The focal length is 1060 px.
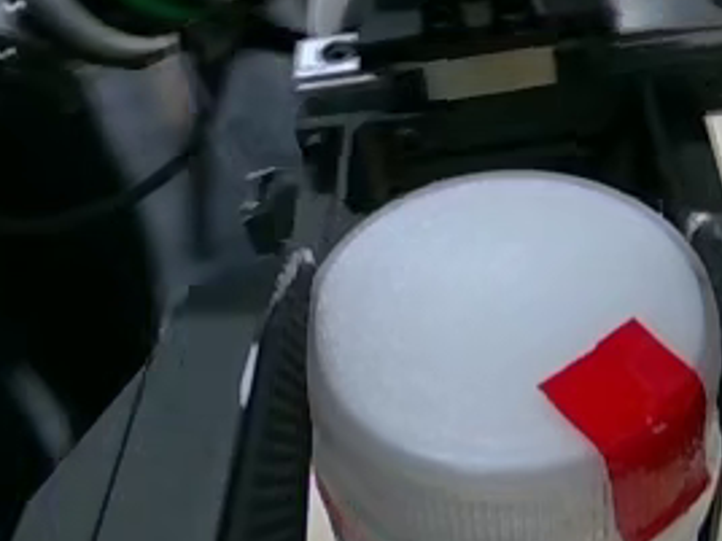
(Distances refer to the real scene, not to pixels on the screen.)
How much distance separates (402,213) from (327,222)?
1.80 inches

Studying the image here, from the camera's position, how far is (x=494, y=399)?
0.268 feet

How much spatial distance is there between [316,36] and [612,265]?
9.8 cm

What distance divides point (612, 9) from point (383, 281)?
71 mm

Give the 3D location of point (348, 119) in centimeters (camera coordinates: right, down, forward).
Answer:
(-0.2, -2.2, 15.3)

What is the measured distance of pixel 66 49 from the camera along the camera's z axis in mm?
310

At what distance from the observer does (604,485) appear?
0.258ft

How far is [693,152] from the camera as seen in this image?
0.469 feet

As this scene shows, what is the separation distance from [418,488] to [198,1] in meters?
0.23

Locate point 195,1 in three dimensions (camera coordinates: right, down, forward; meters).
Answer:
(-0.045, -0.073, 0.285)

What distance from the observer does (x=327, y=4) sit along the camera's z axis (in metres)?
0.17

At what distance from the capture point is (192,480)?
65 millimetres

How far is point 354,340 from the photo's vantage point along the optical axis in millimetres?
88

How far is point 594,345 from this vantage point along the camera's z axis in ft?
0.27

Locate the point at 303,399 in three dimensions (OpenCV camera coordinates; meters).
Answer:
(-0.005, 0.011, 0.090)

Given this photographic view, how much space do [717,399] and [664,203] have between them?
0.197 ft

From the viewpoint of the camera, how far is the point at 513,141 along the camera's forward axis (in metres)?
0.15
